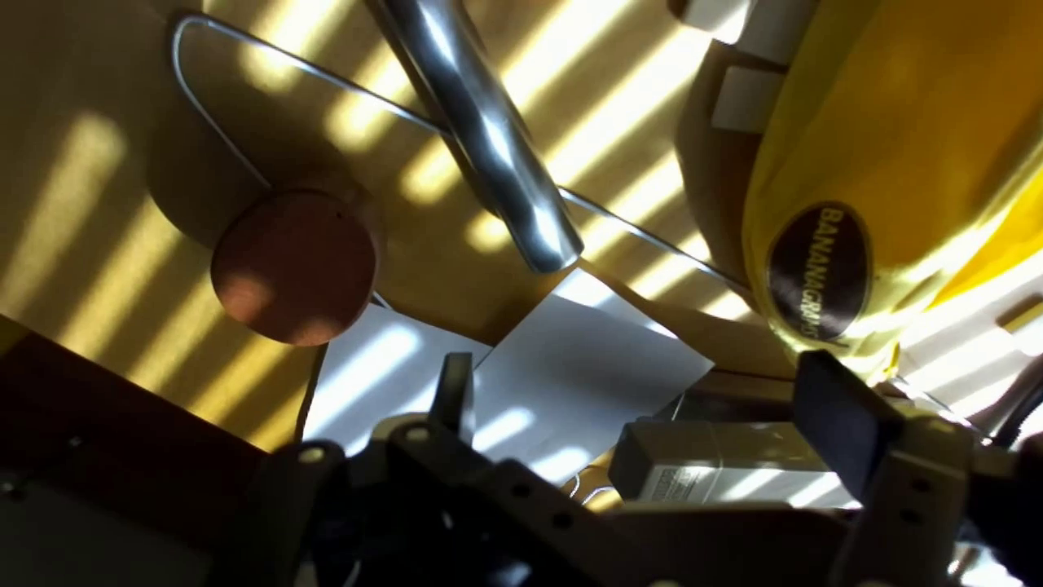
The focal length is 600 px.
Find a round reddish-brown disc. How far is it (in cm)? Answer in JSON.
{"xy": [294, 266], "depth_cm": 20.4}
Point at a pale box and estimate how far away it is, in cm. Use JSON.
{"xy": [745, 449], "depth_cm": 23.0}
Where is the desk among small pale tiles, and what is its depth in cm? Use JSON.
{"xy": [726, 153], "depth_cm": 20.3}
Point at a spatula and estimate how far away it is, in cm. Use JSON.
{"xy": [502, 147], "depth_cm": 18.8}
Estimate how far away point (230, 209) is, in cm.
22.2
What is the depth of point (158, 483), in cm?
154.6
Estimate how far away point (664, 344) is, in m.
0.245
